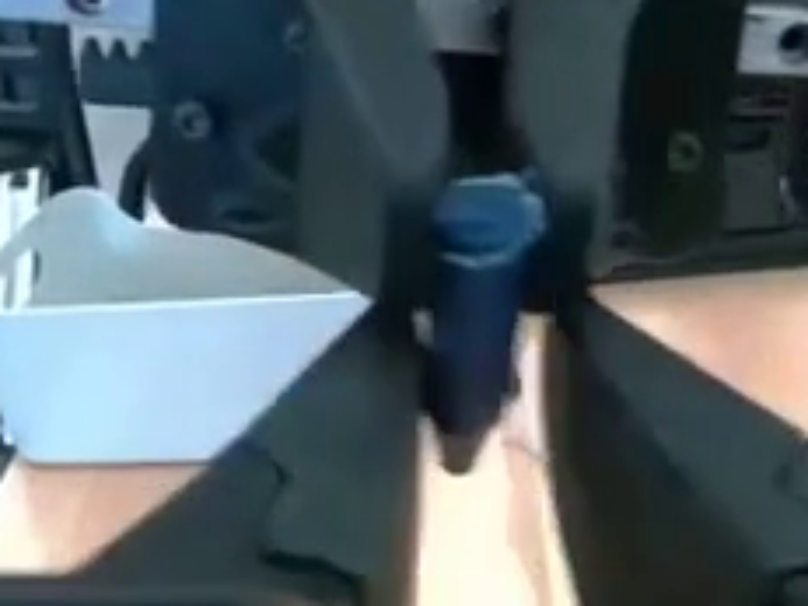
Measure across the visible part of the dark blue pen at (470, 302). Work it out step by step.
Actual size ≈ 2.5 cm
Edges: (437, 431), (504, 174)
Size in the image = √((504 − 437)² + (431 − 174)²) = 266 px
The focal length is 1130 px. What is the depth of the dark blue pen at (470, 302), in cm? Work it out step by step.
Depth = focal length × actual size ÷ size in the image = 1130 × 2.5 ÷ 266 = 10.6 cm
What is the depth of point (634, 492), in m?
0.077
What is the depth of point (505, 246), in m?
0.100
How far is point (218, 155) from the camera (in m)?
0.151
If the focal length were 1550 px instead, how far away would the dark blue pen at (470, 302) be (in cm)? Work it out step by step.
Depth = focal length × actual size ÷ size in the image = 1550 × 2.5 ÷ 266 = 14.6 cm
